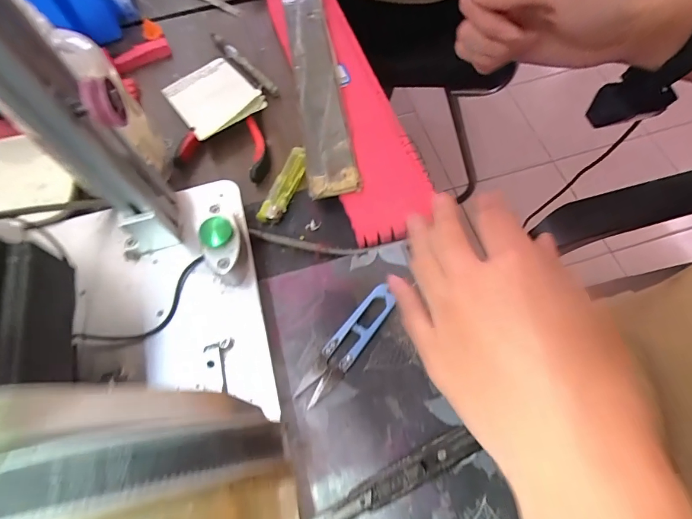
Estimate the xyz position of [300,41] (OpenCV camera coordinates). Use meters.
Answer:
(-0.047, -0.222, 0.419)

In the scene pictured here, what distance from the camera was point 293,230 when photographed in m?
0.343

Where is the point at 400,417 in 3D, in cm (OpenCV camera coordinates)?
(3.7, 10.7, 27.9)

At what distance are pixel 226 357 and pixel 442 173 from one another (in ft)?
3.321

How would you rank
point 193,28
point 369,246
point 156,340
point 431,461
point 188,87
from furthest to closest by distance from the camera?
1. point 193,28
2. point 188,87
3. point 369,246
4. point 156,340
5. point 431,461

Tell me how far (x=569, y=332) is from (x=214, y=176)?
1.074 feet

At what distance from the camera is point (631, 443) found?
0.463 feet

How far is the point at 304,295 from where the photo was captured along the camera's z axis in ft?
1.060

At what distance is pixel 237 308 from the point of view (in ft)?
0.974

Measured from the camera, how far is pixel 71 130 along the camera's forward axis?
0.214 m

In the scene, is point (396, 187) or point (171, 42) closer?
point (396, 187)

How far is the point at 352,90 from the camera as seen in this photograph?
400 millimetres

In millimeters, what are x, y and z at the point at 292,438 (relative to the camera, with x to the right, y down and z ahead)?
(-36, 120, 276)

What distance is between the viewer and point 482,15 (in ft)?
0.948

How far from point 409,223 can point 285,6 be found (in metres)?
0.291

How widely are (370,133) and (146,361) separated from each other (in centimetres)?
26.0

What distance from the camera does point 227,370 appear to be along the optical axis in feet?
0.909

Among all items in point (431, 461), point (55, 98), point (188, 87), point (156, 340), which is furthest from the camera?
point (188, 87)

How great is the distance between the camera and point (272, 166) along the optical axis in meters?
0.384

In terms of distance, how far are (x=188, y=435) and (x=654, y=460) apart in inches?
5.88

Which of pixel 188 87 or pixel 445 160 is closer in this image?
pixel 188 87

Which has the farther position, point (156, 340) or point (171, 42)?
point (171, 42)

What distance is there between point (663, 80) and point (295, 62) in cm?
32.3
